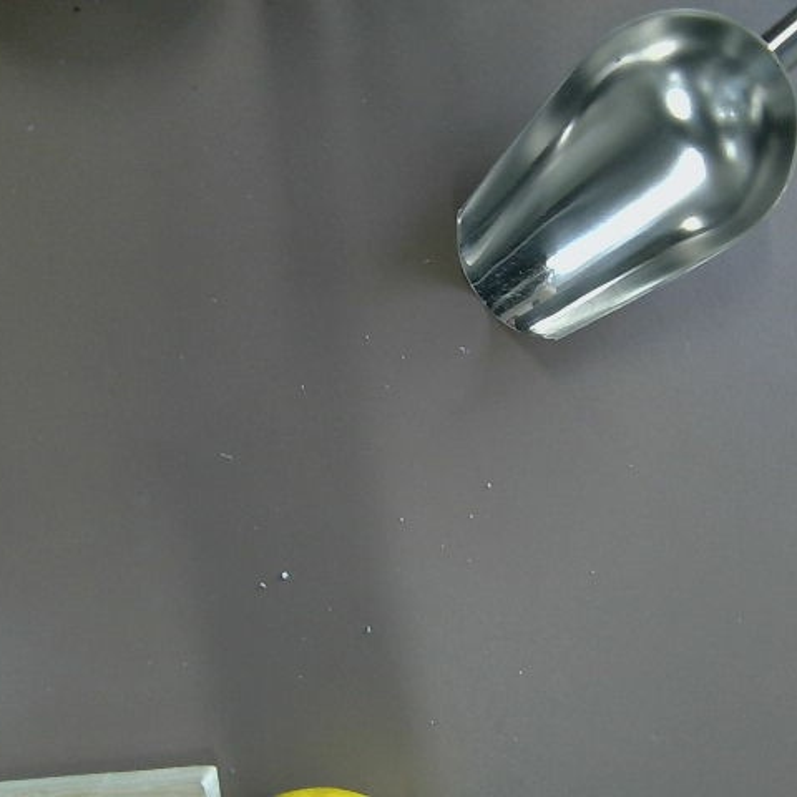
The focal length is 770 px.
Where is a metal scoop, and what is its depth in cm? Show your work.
Position in the image: (638, 165)
Edges: (584, 59), (751, 226)
Apparent span = √((751 − 584)² + (226 − 59)²) = 236 px
Real span ≈ 9.5 cm
Depth = focal length × real span ÷ apparent span = 770 × 9.5 ÷ 236 = 31.0 cm
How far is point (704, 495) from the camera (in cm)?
34.7
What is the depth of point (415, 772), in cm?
35.1
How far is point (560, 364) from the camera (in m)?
0.35
